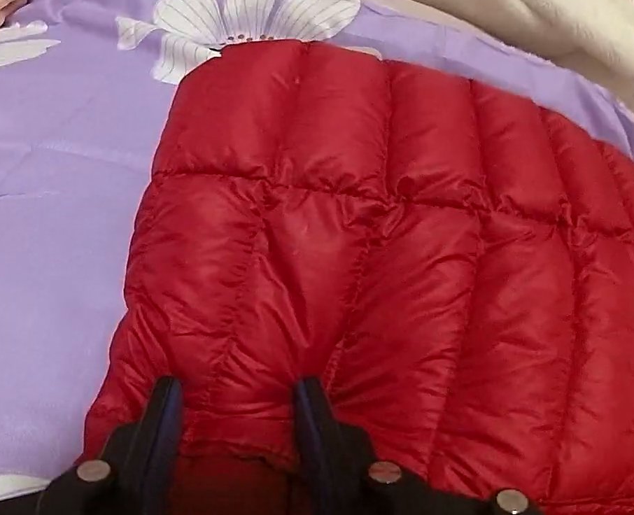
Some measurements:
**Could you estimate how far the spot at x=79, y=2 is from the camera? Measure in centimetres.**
34.4 centimetres

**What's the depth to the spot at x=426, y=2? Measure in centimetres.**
41.2 centimetres

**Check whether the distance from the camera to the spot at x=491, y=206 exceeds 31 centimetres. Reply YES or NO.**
NO

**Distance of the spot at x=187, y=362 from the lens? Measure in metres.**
0.107 metres

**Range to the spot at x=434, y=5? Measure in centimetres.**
41.2 centimetres

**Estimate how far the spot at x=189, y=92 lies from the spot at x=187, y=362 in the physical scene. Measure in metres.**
0.091 metres

